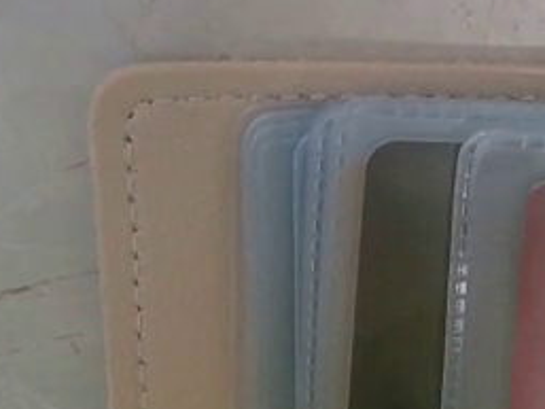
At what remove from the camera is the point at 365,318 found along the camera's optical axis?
0.084m

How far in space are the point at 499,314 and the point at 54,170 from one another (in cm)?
4.6

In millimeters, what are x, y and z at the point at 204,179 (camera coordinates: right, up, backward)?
(-6, 3, -84)

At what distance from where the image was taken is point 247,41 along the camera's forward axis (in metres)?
0.080

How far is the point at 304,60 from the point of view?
0.080 m

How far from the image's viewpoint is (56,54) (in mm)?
81

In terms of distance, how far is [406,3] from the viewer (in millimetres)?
78

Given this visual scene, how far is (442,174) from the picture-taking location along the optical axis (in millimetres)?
78

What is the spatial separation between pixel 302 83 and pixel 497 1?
0.020 m

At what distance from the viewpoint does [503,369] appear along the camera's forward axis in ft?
0.277

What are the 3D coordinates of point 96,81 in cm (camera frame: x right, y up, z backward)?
(-1.6, 1.2, -8.2)

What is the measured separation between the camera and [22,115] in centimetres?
8.3

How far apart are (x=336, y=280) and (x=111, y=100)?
0.091ft

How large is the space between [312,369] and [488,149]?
29 millimetres

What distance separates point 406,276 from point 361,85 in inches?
0.76

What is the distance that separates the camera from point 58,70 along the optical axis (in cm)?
8.1

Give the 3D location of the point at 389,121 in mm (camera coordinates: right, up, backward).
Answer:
(11, 8, -79)
